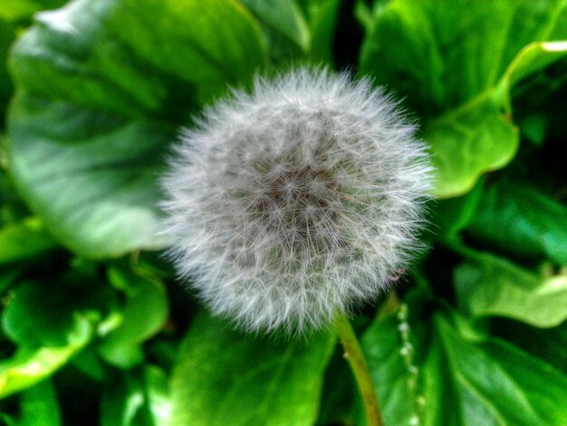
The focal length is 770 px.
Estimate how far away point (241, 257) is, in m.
0.123
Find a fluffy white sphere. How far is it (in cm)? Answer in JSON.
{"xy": [296, 199], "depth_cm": 12.1}
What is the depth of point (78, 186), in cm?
17.3
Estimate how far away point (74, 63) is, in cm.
17.2
